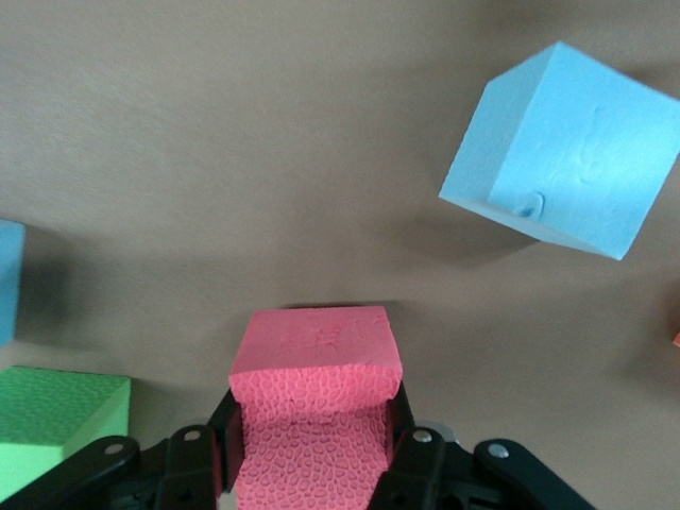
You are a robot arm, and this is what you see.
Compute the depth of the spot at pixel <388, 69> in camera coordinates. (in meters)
0.192 meters.
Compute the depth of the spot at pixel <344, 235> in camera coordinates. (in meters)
0.205 meters.
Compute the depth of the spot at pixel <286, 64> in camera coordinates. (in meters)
0.189 meters.
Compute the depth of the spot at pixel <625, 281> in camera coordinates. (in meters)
0.218 meters.
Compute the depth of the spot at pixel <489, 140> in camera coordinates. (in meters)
0.163 meters.
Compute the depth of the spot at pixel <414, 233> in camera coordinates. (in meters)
0.206 meters.
